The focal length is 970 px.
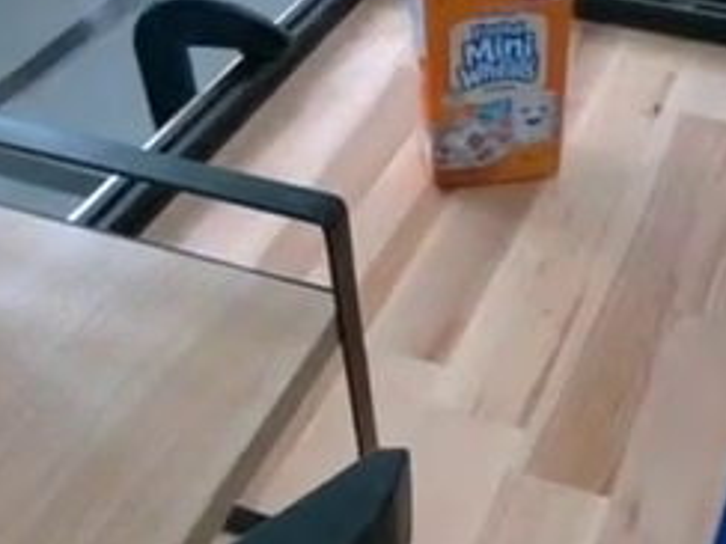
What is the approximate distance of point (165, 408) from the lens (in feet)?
0.810

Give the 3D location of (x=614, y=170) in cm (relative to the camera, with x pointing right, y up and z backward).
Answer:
(14.5, 5.8, -54.3)

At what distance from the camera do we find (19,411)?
0.250 metres

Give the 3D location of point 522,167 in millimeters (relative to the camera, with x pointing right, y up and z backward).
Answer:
(90, 58, -538)

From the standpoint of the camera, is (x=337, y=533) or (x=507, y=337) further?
(x=507, y=337)

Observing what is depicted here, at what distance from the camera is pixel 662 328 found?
450 mm

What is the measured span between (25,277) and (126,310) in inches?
1.34

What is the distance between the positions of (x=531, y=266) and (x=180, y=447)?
28.9 cm

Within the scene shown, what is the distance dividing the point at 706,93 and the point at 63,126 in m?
1.865

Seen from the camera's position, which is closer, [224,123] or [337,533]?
[337,533]

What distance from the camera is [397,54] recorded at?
2.146ft

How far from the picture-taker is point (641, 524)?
1.220 feet

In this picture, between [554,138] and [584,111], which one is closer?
[554,138]

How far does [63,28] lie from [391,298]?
2.308m

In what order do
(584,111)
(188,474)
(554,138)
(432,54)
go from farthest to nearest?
(584,111), (554,138), (432,54), (188,474)

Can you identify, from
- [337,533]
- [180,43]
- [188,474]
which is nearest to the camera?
[337,533]

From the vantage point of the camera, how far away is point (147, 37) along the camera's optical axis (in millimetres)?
640

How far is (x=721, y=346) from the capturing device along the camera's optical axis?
43.8 centimetres

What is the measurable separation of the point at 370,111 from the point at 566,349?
0.228 m

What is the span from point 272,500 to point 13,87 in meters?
2.175

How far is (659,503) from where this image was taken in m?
0.378

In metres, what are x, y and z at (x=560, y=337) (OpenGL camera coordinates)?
(0.095, -0.031, -0.452)

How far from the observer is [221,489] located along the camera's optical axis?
229 mm
